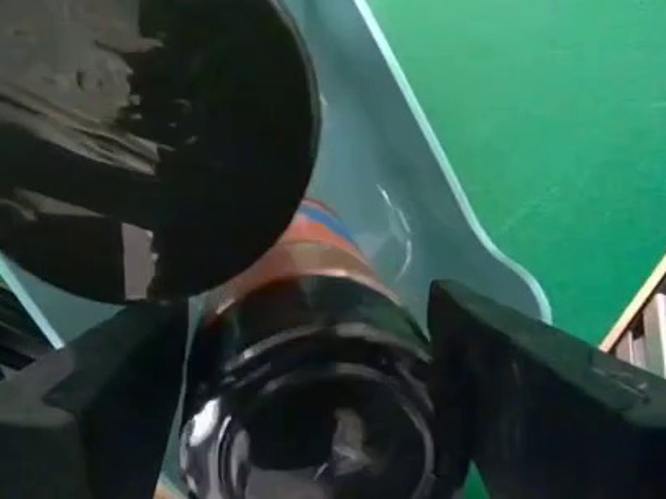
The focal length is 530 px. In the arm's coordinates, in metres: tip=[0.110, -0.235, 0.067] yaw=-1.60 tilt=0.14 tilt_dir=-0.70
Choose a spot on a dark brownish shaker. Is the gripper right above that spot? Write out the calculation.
Dark brownish shaker: at (310, 338)
Where the gripper would land: (311, 301)
Gap right in the image ≈ -0.005 m
Gap up in the image ≈ 0.008 m (measured in the arm's xy plane; from this camera angle, the point appears below the landing spot)
Image right, in the arm's axes = (cos(yaw), sin(yaw)) = (cos(-1.60), sin(-1.60)) = (-0.029, -1.000)
Image up, in the arm's axes = (-sin(yaw), cos(yaw)) = (1.000, -0.029)
Move = gap right · image right + gap up · image up = -0.005 · (-0.029, -1.000) + 0.008 · (1.000, -0.029) = (0.008, 0.005) m
New position = tip + move = (0.110, -0.235) + (0.008, 0.005) = (0.118, -0.230) m
Length of the move = √(0.008² + 0.005²) = 0.009 m
Lined up (within 0.02 m)? 0.009 < 0.02, so yes
